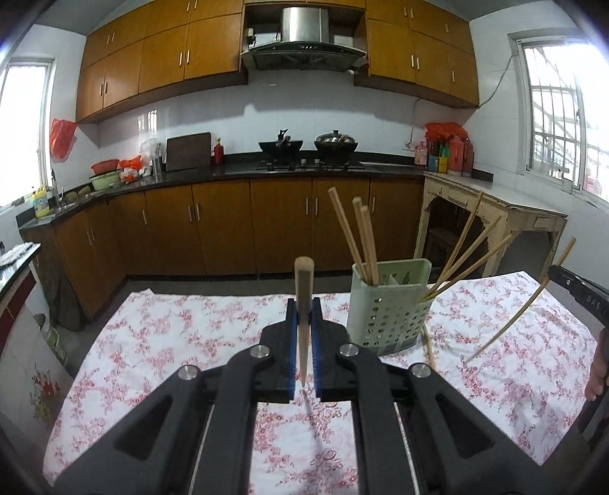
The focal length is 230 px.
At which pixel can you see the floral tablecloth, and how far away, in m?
(171, 335), 0.369 m

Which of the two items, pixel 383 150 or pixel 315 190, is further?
pixel 383 150

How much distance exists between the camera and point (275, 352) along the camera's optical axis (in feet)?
0.272

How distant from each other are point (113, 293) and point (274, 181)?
150.4cm

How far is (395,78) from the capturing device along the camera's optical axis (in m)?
1.305

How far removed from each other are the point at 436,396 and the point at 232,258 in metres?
1.630

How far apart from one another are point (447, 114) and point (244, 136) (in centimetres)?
199.3

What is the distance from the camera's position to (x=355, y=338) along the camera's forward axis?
34.2 centimetres

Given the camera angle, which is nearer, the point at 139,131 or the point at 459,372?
the point at 459,372

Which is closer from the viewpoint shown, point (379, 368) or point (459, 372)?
point (379, 368)

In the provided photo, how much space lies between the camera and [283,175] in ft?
4.517

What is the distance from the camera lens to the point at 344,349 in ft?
0.265

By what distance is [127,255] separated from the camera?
4.876ft

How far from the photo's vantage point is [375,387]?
0.203 ft

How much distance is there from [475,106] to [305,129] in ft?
5.376

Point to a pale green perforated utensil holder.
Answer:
(388, 305)

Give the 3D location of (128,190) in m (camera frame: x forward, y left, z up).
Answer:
(1.280, 1.240, 0.413)

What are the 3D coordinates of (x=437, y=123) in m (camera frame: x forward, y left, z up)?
(1.737, -1.284, 1.191)

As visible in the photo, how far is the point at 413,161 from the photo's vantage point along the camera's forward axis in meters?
1.941
